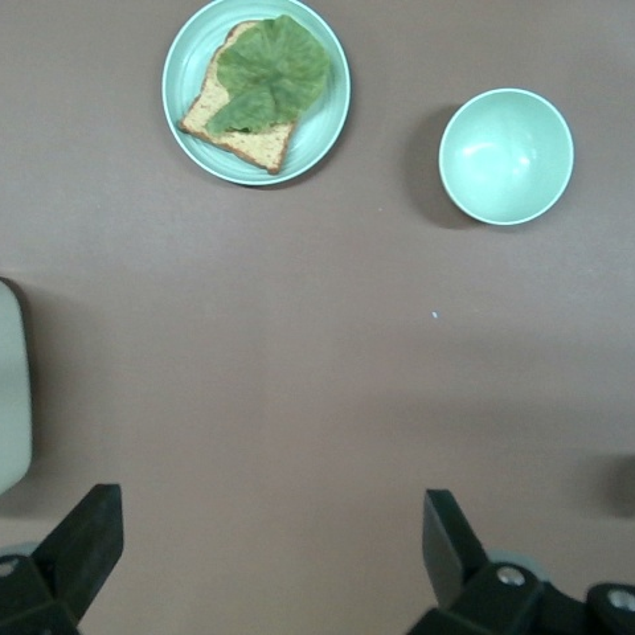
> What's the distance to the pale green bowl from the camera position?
The range from the camera to the pale green bowl is 55.4 cm.
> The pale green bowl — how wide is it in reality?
In reality, the pale green bowl is 13.3 cm wide.
